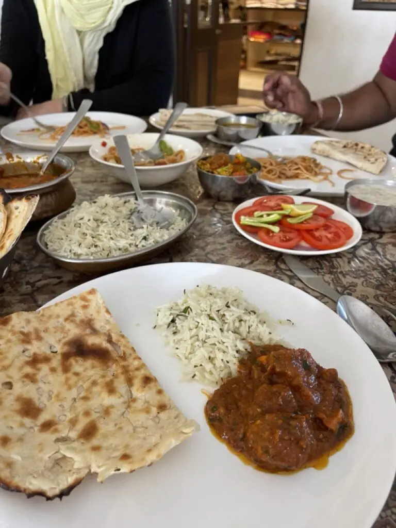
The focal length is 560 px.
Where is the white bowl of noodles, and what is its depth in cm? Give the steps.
Pixel: (151, 171)
Edges: (91, 157), (200, 156)
Size in pixels = √((200 - 91)² + (157 - 156)²) = 109 px
Real size ≈ 17.0 cm
Distance from the camera = focal length · real size / size in pixels = 560 · 17.0 / 109 = 87.3 cm
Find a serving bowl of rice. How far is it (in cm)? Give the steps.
Pixel: (113, 232)
Edges: (40, 247), (197, 213)
Size in pixels = √((197 - 40)² + (247 - 213)²) = 161 px
Real size ≈ 19.1 cm
Distance from the camera = focal length · real size / size in pixels = 560 · 19.1 / 161 = 66.4 cm
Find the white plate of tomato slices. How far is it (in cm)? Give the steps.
Pixel: (303, 233)
Edges: (232, 218), (361, 235)
Size in pixels = √((361 - 232)² + (235 - 218)²) = 130 px
Real size ≈ 16.7 cm
Distance from the camera = focal length · real size / size in pixels = 560 · 16.7 / 130 = 71.9 cm
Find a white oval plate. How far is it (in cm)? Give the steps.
Pixel: (303, 246)
Edges: (234, 227), (361, 231)
Size in pixels = √((361 - 234)² + (231 - 227)²) = 127 px
Real size ≈ 16.2 cm
Distance from the camera = focal length · real size / size in pixels = 560 · 16.2 / 127 = 71.4 cm
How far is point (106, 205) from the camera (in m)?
0.714
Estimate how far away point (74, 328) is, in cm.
53.2
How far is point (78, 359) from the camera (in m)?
0.512
